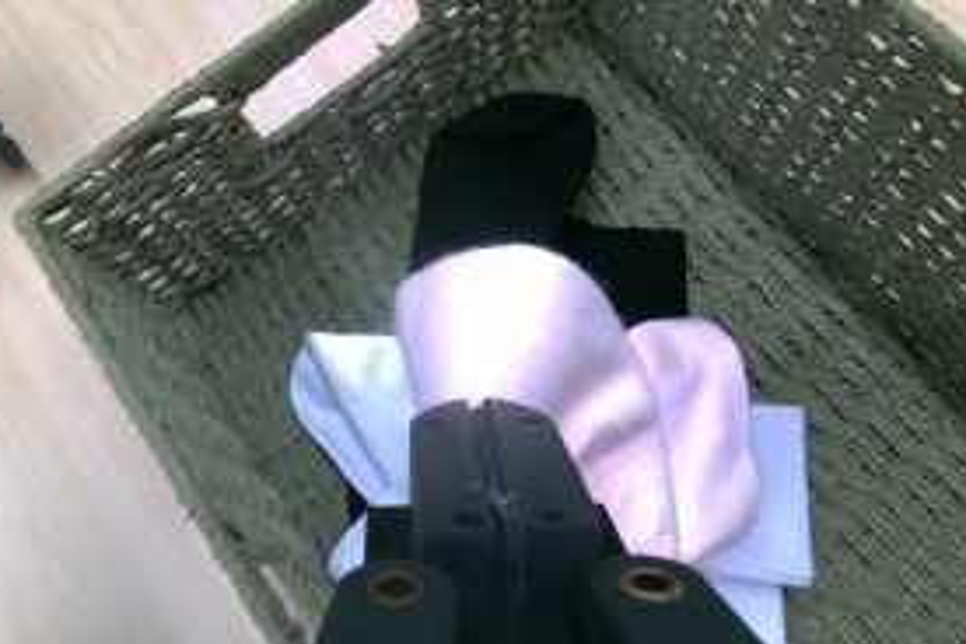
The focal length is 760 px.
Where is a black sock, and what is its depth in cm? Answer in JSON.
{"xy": [509, 155], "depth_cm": 33.9}
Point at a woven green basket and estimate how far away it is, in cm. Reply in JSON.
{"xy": [918, 225], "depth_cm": 26.4}
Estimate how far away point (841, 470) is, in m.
0.30
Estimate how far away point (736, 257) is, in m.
0.32
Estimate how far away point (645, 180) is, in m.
0.34
